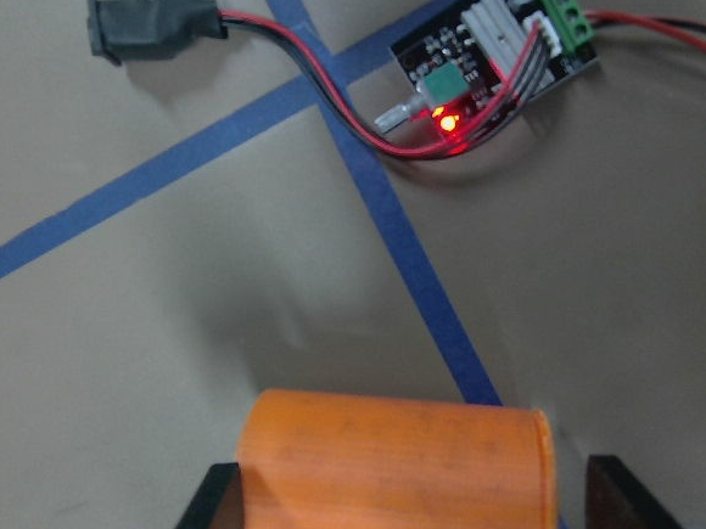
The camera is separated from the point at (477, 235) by 17 cm.
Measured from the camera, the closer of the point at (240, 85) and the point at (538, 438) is the point at (538, 438).
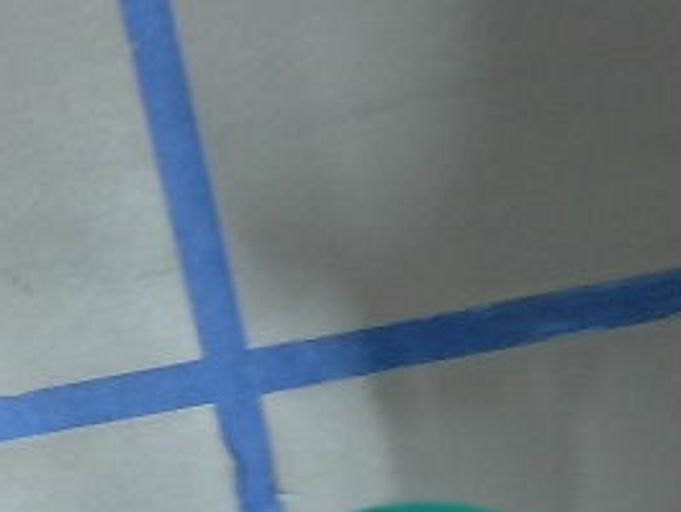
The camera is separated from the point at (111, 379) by 26 cm.
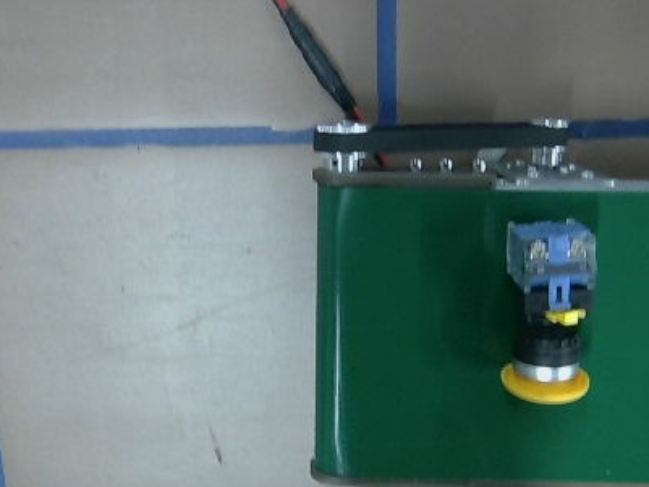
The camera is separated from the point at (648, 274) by 35 cm.
